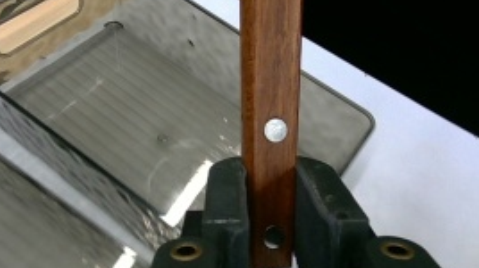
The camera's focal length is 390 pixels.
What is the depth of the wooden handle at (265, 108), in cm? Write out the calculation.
True span ≈ 1.2 cm
Opposite edges: (242, 108), (297, 108)
Span in pixels = 297 − 242 = 55 px
Distance = focal length × true span / span in pixels = 390 × 1.2 / 55 = 8.5 cm
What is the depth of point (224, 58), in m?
0.324
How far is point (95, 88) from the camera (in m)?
0.338
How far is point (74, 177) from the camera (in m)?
0.268
